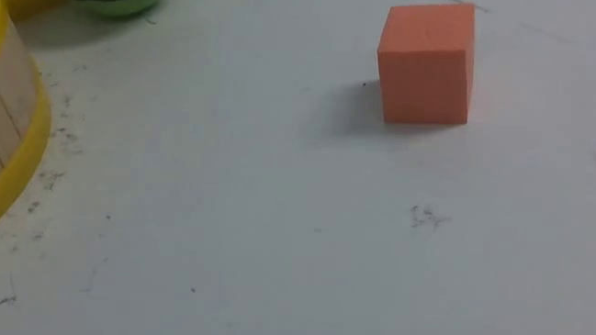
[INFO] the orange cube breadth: 1.4 inches.
